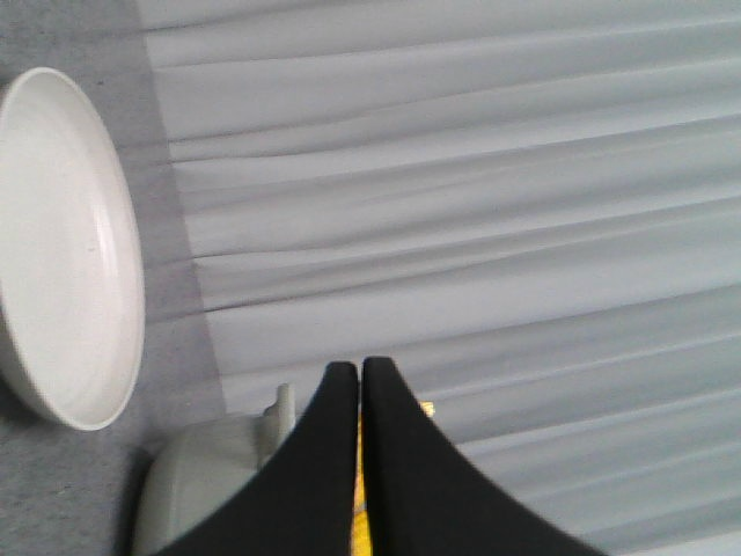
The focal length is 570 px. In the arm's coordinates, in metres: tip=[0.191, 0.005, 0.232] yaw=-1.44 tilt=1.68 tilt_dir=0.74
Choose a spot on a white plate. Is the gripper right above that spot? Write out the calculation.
White plate: at (71, 255)
Going straight down, the gripper lands: left of the picture
Error right in the picture ≈ -0.123 m (as if seen from straight overhead; perspective puts the point's pixel right of the landing spot)
Error up in the picture ≈ 0.251 m
Picture right, in the arm's axes = (cos(yaw), sin(yaw)) = (cos(-1.44), sin(-1.44)) = (0.130, -0.991)
Picture up, in the arm's axes = (-sin(yaw), cos(yaw)) = (0.991, 0.130)
Move = error right × picture right + error up × picture up = -0.123 × (0.130, -0.991) + 0.251 × (0.991, 0.130) = (0.233, 0.155) m
Goal = tip + move = (0.191, 0.005) + (0.233, 0.155) = (0.424, 0.160) m
Distance to move = √(0.233² + 0.155²) = 0.280 m
Lined up (within 0.02 m)? 0.280 ≥ 0.02, so no
